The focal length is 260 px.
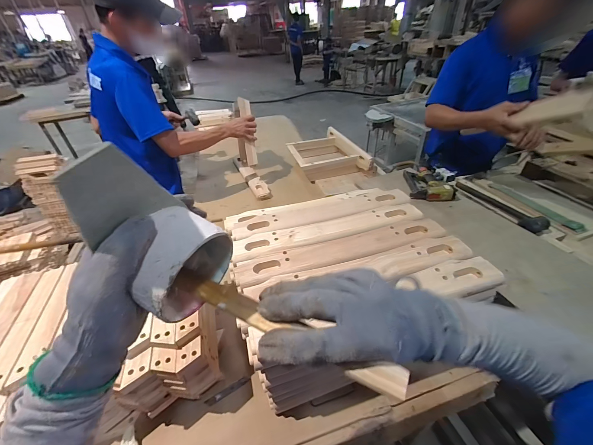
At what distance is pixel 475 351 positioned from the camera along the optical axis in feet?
0.73

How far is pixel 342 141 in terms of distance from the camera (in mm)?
1444

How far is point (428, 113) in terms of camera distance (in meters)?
1.20

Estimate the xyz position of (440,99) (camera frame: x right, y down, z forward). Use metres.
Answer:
(0.685, -0.583, 1.256)

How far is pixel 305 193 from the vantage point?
47.92 inches

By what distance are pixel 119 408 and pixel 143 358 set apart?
0.14 metres

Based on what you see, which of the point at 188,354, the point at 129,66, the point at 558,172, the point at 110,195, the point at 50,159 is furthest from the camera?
the point at 50,159

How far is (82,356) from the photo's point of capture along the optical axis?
0.18 m

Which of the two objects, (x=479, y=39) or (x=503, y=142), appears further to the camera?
(x=503, y=142)

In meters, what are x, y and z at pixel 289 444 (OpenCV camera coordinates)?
(-0.013, 0.433, 0.515)

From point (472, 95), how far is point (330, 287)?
1.37 m

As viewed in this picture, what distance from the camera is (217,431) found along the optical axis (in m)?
0.54

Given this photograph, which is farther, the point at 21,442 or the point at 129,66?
the point at 129,66

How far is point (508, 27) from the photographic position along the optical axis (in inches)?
39.25

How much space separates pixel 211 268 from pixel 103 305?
3.74 inches

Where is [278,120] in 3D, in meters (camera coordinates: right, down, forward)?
(-0.134, -0.777, 2.024)

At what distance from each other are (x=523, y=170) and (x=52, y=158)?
2874 millimetres

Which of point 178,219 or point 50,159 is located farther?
point 50,159

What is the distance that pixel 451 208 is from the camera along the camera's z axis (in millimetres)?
865

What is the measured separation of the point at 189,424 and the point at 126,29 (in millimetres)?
1172

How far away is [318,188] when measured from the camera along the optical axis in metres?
1.21

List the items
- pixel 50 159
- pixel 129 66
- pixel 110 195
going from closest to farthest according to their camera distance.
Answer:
pixel 110 195, pixel 129 66, pixel 50 159

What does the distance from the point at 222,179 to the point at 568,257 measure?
1.31 metres
